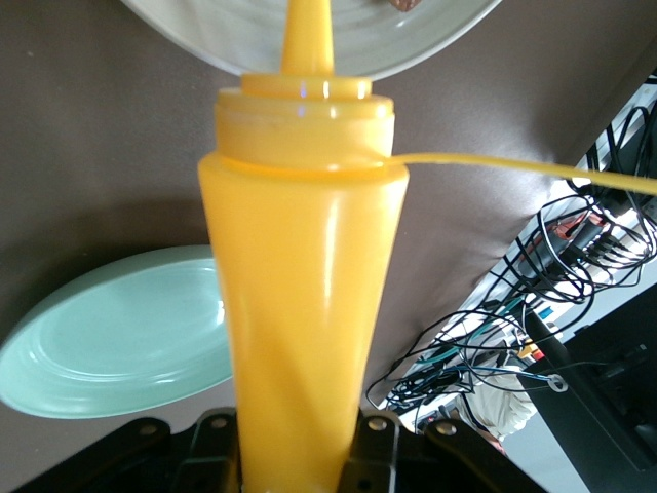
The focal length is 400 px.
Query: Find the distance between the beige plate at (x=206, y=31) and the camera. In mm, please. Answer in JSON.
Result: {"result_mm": 139}
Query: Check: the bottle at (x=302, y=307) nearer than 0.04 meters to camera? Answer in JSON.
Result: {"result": false}
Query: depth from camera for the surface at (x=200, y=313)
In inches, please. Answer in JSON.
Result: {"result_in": 12.0}
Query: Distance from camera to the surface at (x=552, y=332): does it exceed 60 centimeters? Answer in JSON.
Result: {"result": true}
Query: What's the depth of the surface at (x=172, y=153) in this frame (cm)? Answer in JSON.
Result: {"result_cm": 19.3}
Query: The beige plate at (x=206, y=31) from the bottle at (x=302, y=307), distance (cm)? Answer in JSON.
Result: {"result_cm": 11.1}
